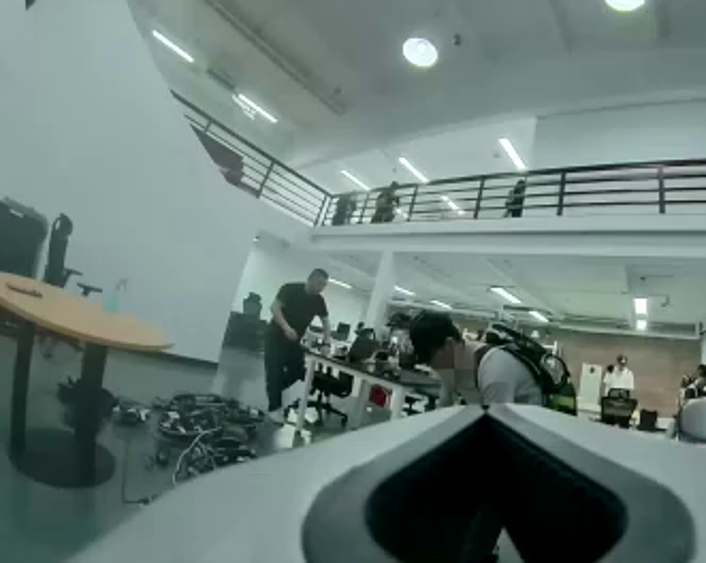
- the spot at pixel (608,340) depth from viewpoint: 217.8 in.
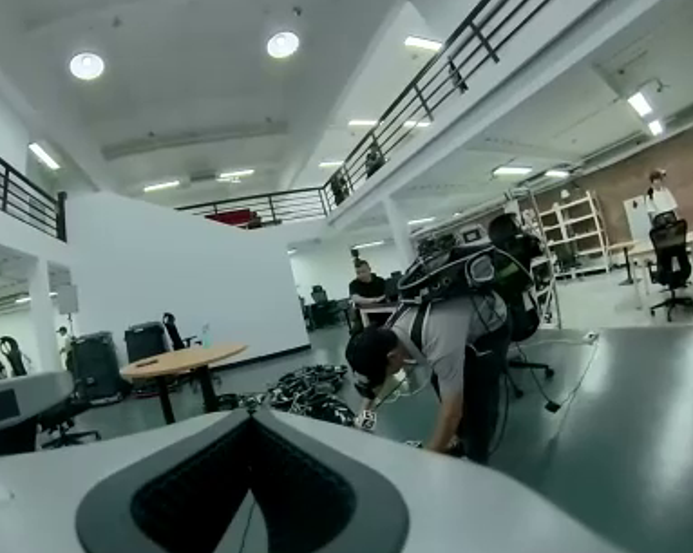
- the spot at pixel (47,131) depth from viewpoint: 104.9 in.
